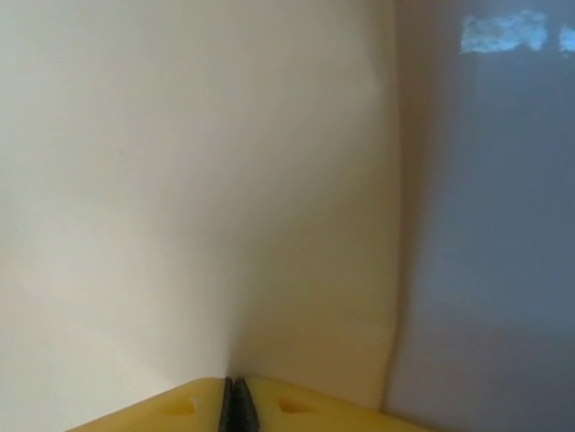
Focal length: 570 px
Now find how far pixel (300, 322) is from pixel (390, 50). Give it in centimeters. 4.0 cm
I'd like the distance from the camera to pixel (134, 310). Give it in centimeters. 10.2 cm
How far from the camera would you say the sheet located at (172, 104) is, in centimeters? 8.1 cm
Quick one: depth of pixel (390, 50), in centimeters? 6.3 cm
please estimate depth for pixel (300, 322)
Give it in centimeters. 8.2 cm
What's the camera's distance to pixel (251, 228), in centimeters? 8.1 cm
